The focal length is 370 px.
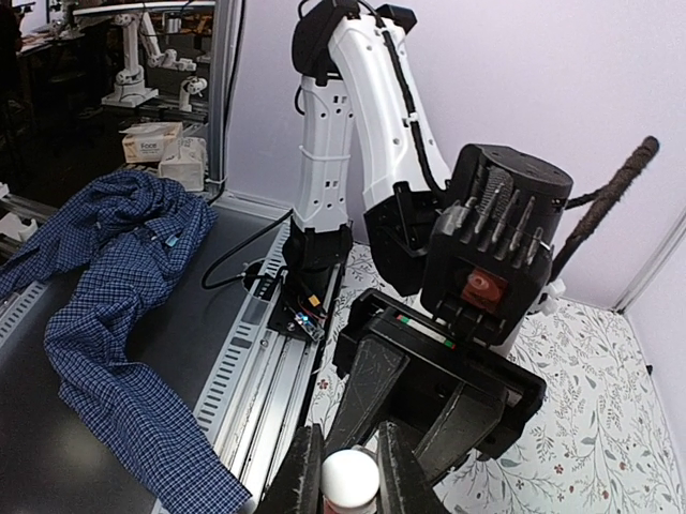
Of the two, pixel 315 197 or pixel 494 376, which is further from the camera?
pixel 315 197

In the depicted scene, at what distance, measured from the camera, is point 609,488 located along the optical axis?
384 millimetres

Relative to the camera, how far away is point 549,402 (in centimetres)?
50.2

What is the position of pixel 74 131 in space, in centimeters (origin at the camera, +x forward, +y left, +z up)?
(232.5, 222.4, 102.0)

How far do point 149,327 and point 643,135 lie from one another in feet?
3.013

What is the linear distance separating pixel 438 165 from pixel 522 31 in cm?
39.4

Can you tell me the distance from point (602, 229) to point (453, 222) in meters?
0.774

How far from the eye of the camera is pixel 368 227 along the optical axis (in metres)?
0.282

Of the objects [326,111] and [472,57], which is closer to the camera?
[326,111]

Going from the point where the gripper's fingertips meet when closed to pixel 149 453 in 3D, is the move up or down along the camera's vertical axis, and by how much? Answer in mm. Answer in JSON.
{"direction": "down", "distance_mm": 153}

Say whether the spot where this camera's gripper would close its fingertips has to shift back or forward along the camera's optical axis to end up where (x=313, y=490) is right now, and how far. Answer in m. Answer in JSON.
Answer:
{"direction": "back", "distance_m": 0.031}

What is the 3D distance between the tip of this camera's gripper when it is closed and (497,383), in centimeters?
7.7

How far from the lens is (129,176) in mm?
603

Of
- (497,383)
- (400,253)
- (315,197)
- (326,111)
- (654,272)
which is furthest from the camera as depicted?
(654,272)

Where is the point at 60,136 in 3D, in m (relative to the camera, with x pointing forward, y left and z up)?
(2.222, 2.287, 0.954)

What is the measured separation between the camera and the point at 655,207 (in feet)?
1.936

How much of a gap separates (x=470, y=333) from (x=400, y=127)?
206mm

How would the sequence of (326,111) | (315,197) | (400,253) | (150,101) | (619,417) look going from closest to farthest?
(400,253), (326,111), (315,197), (619,417), (150,101)

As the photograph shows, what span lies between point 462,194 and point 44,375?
54.7 centimetres

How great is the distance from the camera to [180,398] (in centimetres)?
37.7

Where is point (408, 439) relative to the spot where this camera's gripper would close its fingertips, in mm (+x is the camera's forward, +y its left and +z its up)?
(68, -30, -38)

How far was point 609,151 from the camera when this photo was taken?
553 mm

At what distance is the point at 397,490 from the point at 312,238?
0.414 m

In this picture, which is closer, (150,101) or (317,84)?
(317,84)

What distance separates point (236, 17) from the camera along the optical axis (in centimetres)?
51.3

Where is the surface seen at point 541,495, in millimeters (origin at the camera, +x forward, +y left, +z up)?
(379, -273, -333)

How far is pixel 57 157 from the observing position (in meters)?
2.020
